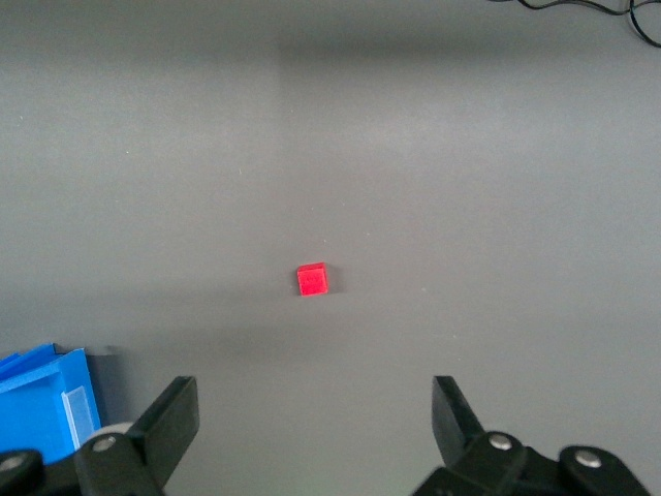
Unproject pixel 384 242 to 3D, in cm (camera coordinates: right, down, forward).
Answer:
(7.3, -1.0, 56.7)

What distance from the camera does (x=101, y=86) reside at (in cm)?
53.3

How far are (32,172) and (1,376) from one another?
0.906 ft

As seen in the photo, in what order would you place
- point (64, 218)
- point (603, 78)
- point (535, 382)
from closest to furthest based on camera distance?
1. point (603, 78)
2. point (64, 218)
3. point (535, 382)

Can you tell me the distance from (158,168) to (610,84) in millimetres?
624

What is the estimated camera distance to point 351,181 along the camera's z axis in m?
0.553

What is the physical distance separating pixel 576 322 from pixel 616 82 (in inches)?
13.29

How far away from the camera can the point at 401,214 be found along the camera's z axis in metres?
0.560

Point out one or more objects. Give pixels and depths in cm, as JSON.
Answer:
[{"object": "red cube", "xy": [313, 280], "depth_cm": 54.2}]

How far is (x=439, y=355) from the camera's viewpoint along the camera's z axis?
23.47 inches

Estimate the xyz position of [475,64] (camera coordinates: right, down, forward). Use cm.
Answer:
(18.9, -24.5, 52.6)

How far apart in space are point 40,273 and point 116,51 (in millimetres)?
333

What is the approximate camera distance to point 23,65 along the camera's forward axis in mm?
530

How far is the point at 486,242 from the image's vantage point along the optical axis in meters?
0.566

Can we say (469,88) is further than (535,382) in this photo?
No

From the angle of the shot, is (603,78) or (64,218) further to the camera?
(64,218)

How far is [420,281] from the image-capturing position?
1.892ft

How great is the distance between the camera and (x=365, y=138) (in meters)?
0.543
